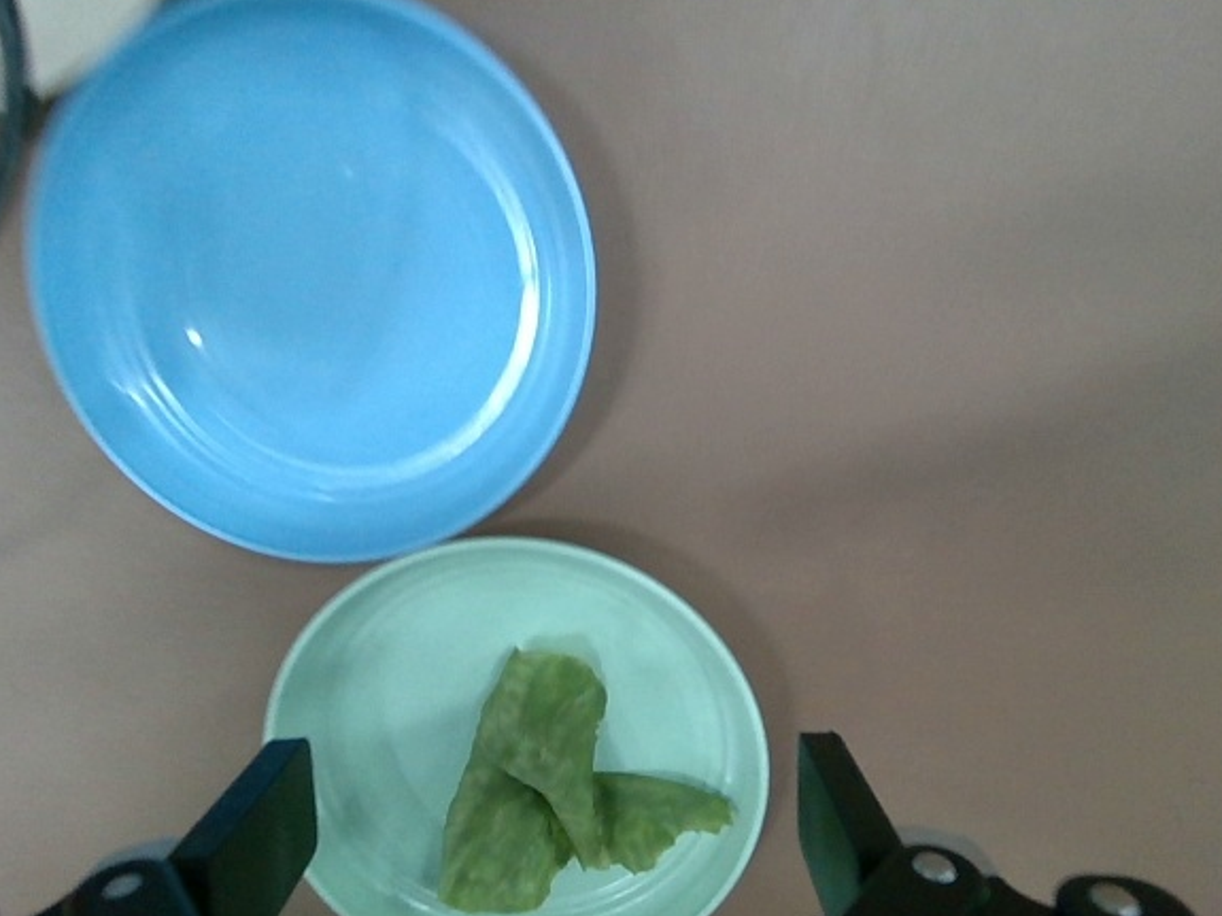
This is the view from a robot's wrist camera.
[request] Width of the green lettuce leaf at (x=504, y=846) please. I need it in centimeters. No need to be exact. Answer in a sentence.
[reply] I'd estimate 5 centimeters.
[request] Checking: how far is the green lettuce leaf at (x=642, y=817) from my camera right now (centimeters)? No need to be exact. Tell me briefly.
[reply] 31 centimeters from the camera.
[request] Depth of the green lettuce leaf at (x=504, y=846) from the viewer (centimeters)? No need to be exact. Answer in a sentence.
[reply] The depth is 30 centimeters.
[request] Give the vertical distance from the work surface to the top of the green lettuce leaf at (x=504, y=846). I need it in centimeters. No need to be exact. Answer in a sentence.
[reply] Its top is 4 centimeters up.
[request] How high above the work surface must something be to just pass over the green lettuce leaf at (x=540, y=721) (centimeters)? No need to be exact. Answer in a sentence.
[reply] It reaches 3 centimeters.
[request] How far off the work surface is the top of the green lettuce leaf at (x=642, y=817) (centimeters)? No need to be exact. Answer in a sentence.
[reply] It reaches 3 centimeters.
